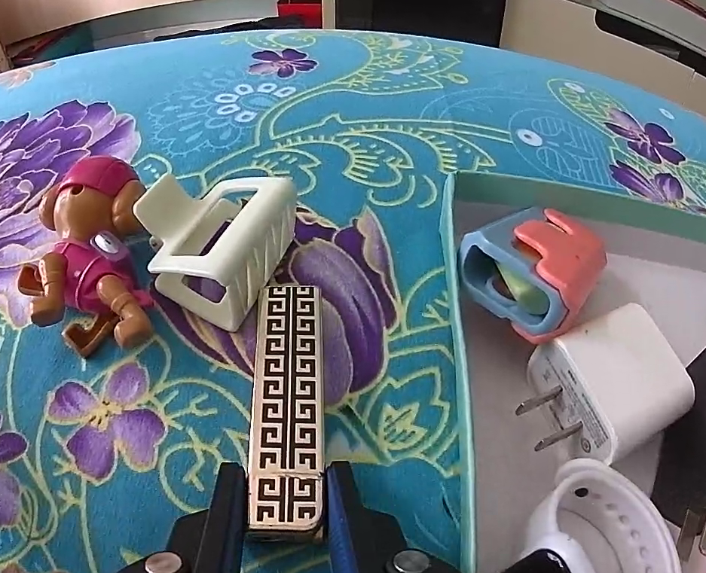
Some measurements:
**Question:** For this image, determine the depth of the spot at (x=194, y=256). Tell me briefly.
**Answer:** The depth of the spot at (x=194, y=256) is 5.8 in.

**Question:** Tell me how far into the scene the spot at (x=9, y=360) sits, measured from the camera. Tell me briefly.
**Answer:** The spot at (x=9, y=360) sits 5.3 in from the camera.

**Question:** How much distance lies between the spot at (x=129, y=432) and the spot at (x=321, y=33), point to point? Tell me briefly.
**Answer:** The estimated distance from the spot at (x=321, y=33) to the spot at (x=129, y=432) is 12.0 in.

